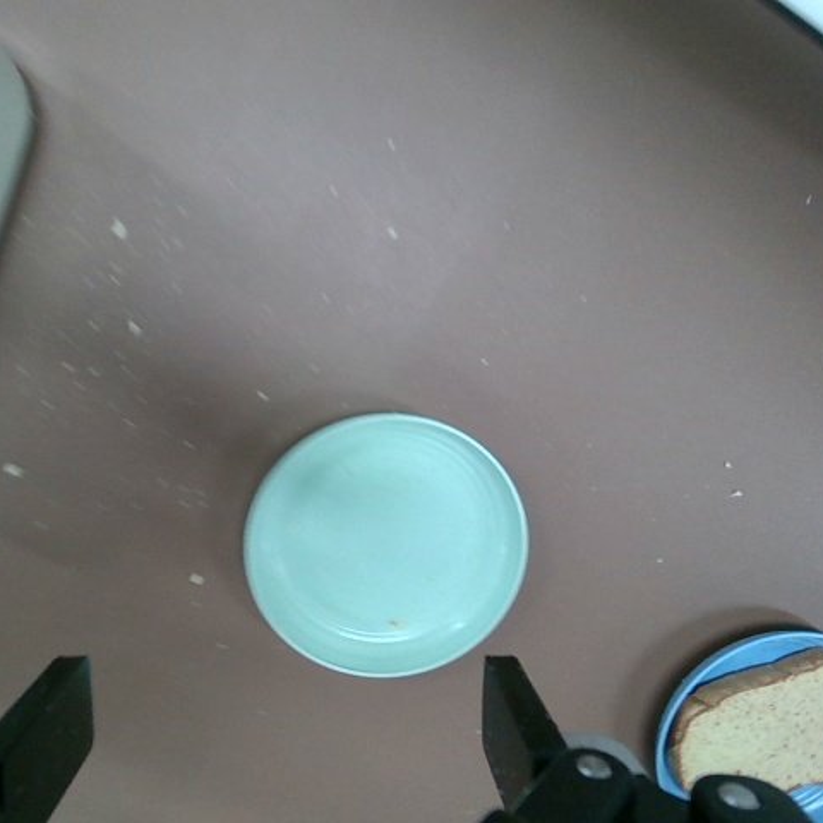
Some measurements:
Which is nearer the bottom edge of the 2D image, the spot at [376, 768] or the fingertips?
The spot at [376, 768] is closer to the bottom edge than the fingertips.
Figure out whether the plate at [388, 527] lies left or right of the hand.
Right, no doubt.
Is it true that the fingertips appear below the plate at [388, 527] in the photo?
Yes.
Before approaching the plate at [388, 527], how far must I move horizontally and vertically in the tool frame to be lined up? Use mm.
It's 51 mm right and 45 mm down.
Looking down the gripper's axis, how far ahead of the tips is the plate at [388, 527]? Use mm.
Looks like 318 mm.
